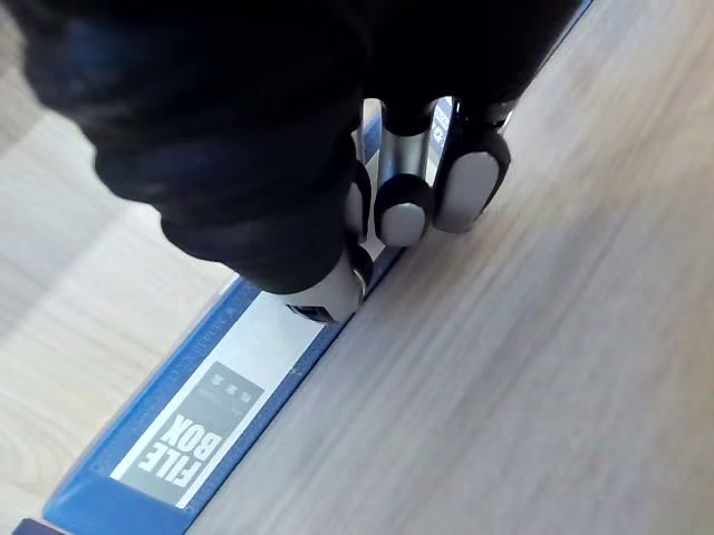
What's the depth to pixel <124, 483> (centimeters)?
About 12.4 centimeters

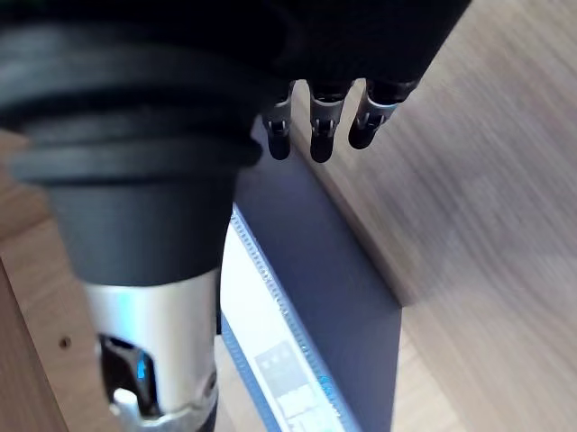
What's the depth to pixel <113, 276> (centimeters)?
About 5.7 centimeters

